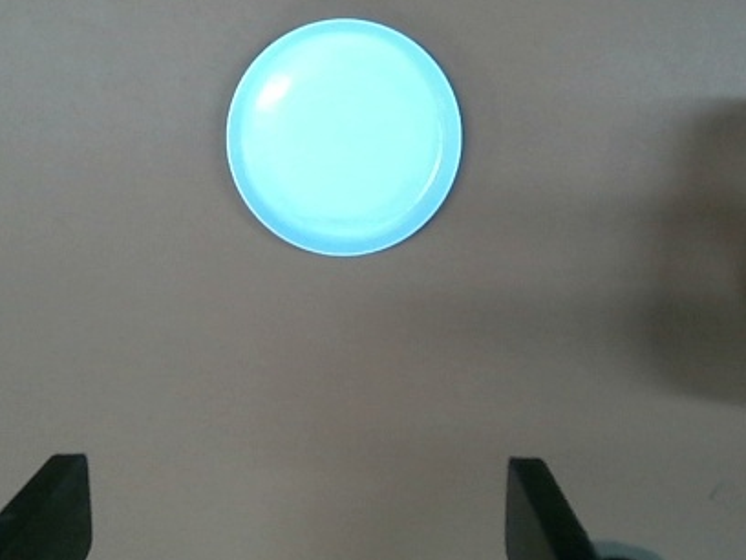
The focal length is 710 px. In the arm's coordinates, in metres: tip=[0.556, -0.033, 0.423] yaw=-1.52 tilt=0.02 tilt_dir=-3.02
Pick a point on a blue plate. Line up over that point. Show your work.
Blue plate: pixel (346, 136)
Going straight down, the gripper lands at: (329, 249)
Gap right in the picture ≈ 0.015 m
Gap up in the picture ≈ 0.091 m
Picture right, in the arm's axes = (cos(yaw), sin(yaw)) = (cos(-1.52), sin(-1.52)) = (0.051, -0.999)
Picture up, in the arm's axes = (-sin(yaw), cos(yaw)) = (0.999, 0.051)
Move = gap right · picture right + gap up · picture up = 0.015 · (0.051, -0.999) + 0.091 · (0.999, 0.051) = (0.092, -0.010) m
New position = tip + move = (0.556, -0.033) + (0.092, -0.010) = (0.648, -0.043) m
Distance to move = √(0.092² + (-0.010)²) = 0.093 m
Lined up before the move (within 0.02 m)? 0.093 ≥ 0.02, so no
